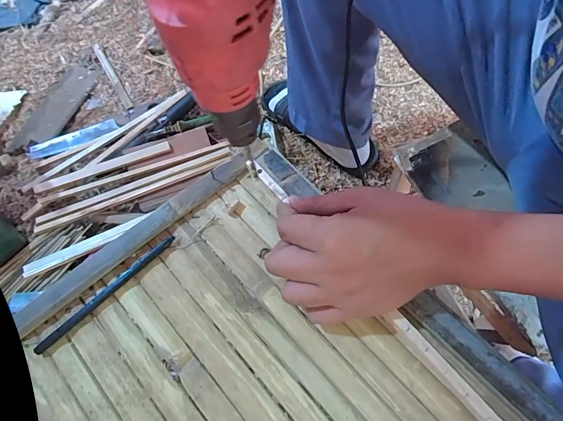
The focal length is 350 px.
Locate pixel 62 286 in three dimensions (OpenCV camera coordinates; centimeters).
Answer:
(-18.2, 6.3, 29.4)

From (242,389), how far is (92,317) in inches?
5.42

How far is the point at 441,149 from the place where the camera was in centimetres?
52.8

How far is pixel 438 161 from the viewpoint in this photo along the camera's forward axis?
52.0 cm

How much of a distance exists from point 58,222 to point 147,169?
0.637 ft

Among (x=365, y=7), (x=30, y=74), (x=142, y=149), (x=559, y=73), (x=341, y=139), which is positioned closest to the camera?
(x=559, y=73)

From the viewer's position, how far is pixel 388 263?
0.778ft

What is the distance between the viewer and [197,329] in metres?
0.287

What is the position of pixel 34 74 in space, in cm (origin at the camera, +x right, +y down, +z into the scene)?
(-64.2, -35.3, 91.8)

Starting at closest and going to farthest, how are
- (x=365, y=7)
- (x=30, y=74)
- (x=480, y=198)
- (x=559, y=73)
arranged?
(x=559, y=73)
(x=365, y=7)
(x=480, y=198)
(x=30, y=74)

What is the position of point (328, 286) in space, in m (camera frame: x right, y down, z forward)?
(0.033, 0.053, 0.247)

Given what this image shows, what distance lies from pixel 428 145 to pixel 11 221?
0.781 meters

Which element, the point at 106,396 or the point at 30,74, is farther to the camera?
the point at 30,74

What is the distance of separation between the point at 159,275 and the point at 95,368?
0.276ft

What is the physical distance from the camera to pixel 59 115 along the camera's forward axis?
0.848 meters

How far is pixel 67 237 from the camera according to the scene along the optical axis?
2.217 ft

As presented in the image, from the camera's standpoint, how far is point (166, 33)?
0.164 metres

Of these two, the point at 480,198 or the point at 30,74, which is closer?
the point at 480,198

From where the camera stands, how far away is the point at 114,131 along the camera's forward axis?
2.567 feet

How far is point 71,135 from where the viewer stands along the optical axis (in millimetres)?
816

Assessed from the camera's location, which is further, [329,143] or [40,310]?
[329,143]

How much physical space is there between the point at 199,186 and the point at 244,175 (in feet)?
0.143

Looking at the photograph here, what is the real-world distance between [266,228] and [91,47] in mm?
900
